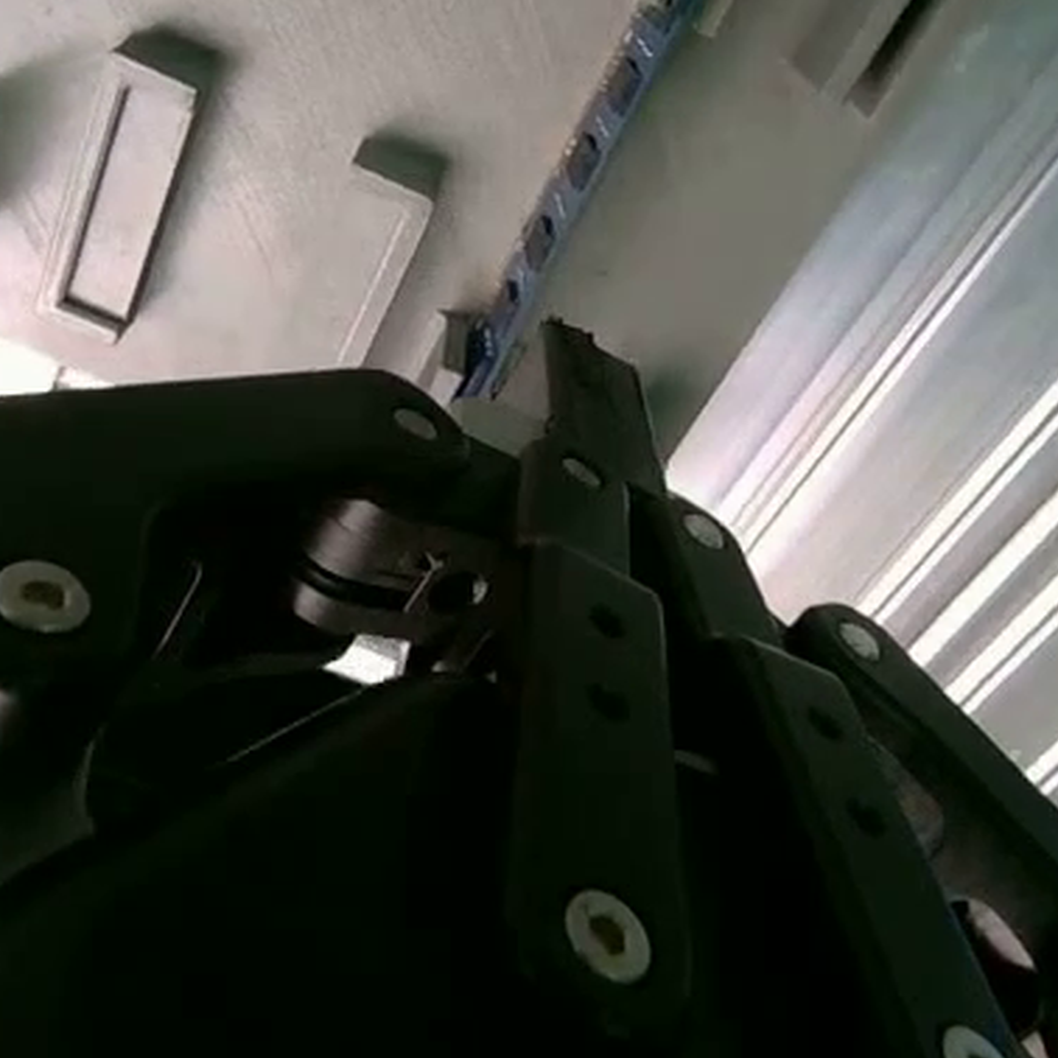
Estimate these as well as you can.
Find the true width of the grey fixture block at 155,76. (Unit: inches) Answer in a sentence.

A gripper closing on the grey fixture block at 155,76 needs an opening of about 0.7 in.

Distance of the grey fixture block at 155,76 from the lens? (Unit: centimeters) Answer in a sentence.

The camera sees the grey fixture block at 155,76 at a depth of 19.9 cm.

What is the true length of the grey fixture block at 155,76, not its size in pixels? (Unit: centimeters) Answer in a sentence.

From one end to the other, the grey fixture block at 155,76 is roughly 6.0 cm.

